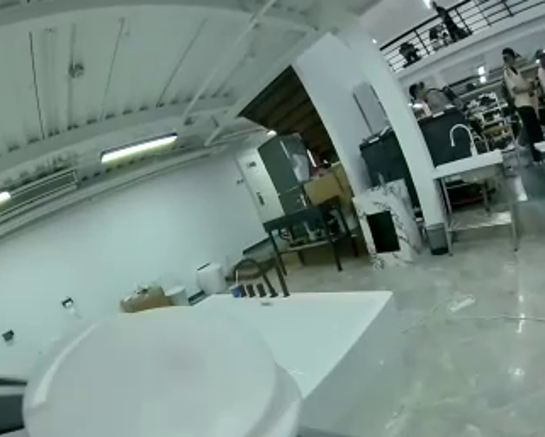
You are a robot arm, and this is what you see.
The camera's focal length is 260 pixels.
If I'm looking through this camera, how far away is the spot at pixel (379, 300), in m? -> 1.07 m
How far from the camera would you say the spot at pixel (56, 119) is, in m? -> 2.07 m
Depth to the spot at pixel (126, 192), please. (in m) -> 4.10 m
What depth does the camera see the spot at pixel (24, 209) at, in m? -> 2.59 m
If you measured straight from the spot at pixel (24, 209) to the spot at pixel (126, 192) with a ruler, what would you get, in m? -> 1.78 m
